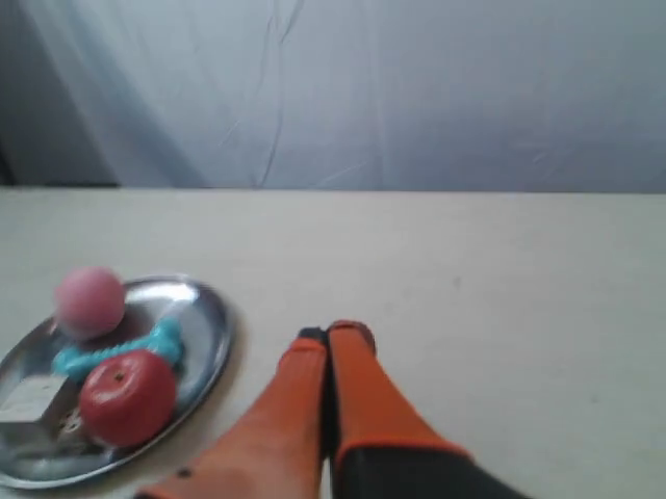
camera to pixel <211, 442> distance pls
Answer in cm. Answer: The z-distance from the camera to pixel <211, 442> is 46cm.
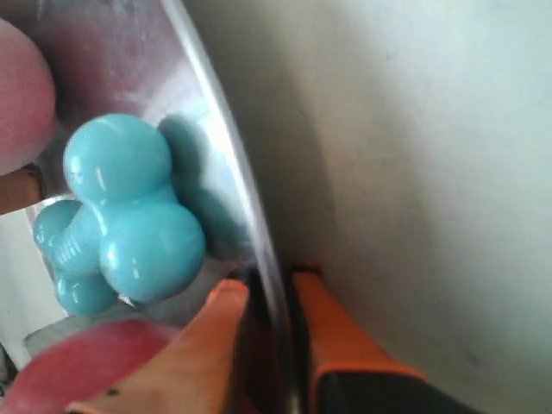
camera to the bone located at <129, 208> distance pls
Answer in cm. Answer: The z-distance from the camera to the bone located at <129, 208> is 11cm.
